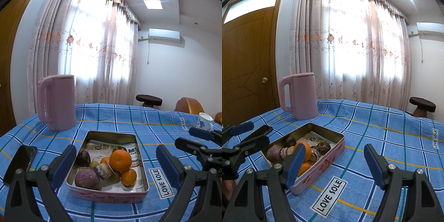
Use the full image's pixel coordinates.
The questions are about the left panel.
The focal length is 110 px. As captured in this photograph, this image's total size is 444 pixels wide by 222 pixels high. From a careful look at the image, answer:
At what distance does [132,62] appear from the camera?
2.249m

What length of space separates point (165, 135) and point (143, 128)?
104 millimetres

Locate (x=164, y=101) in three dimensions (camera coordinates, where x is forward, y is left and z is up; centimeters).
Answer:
(238.7, -134.7, 25.0)

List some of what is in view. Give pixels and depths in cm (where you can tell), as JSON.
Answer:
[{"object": "dark phone", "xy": [20, 164]}, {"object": "flowered cup", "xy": [204, 122], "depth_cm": 39.5}, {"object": "pink tin", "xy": [108, 196], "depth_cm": 13.1}, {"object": "table", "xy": [101, 119], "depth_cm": 48.3}, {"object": "smaller orange", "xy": [128, 176], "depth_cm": 17.7}, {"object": "big orange", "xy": [120, 160], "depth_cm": 19.0}]

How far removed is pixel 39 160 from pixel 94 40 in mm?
1444

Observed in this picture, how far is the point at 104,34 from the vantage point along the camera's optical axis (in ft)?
3.977

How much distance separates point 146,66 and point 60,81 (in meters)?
2.589

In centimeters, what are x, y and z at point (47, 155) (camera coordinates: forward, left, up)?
(23.5, 18.2, -12.3)

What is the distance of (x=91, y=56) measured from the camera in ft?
4.093

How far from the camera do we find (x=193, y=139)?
35.2 cm

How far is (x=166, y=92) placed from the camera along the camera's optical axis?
7.603ft

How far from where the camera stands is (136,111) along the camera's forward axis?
51.5 cm

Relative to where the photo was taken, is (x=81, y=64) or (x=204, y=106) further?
(x=204, y=106)

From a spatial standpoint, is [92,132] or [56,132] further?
[56,132]

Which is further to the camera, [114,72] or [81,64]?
[114,72]

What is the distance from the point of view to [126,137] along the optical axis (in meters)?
0.313

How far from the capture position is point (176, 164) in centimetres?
6.8

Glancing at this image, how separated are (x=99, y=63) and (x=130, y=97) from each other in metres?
1.403
